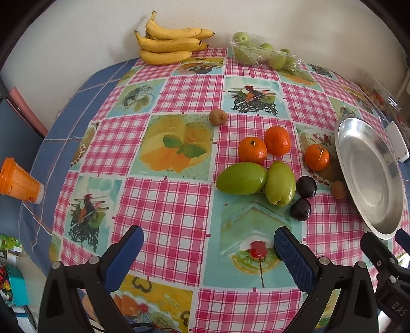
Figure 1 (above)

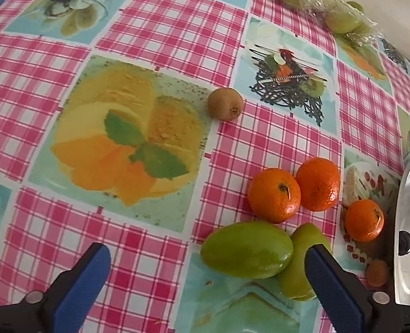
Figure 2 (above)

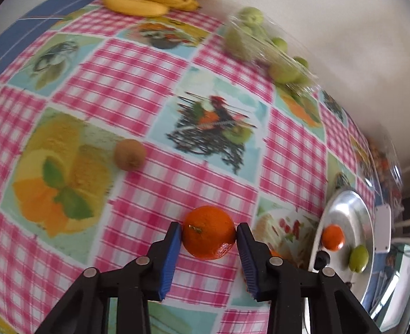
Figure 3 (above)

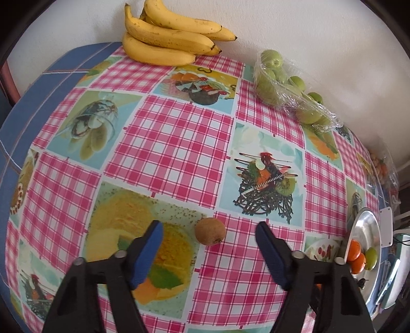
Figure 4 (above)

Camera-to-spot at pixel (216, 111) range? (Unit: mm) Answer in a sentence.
Its depth is about 196mm.
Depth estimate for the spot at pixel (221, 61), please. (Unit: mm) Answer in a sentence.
It's about 259mm away.
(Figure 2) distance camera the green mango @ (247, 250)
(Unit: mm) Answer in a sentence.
It's roughly 132mm from the lens.
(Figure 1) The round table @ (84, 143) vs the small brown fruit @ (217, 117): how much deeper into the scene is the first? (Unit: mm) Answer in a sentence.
The gap is 38mm.
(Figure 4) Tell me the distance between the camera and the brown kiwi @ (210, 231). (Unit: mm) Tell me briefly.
Roughly 124mm from the viewpoint.
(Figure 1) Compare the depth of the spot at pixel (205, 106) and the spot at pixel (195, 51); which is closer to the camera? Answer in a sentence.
The spot at pixel (205, 106) is closer to the camera.
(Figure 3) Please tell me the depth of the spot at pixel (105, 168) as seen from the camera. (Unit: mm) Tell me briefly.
Somewhere near 136mm.
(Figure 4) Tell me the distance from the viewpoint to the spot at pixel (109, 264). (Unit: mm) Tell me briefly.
59mm from the camera.
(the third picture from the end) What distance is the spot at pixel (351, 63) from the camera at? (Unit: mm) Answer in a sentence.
Its depth is about 269mm.
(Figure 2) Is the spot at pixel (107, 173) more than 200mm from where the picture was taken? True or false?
False.
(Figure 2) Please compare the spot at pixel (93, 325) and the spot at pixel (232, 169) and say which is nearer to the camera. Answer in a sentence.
It looks like the spot at pixel (93, 325) is nearer.
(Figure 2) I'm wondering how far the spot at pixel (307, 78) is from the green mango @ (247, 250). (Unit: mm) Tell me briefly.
Roughly 192mm.
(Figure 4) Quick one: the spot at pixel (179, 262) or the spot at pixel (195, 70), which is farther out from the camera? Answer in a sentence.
The spot at pixel (195, 70) is the farther one.
